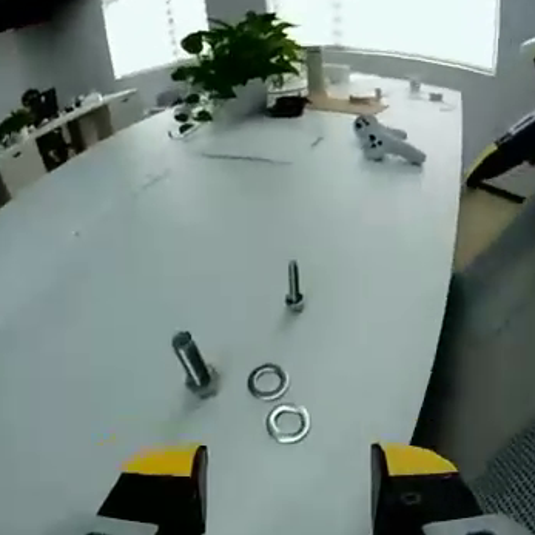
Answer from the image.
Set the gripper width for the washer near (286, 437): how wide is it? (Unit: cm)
3.4
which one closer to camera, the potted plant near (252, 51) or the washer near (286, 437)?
washer
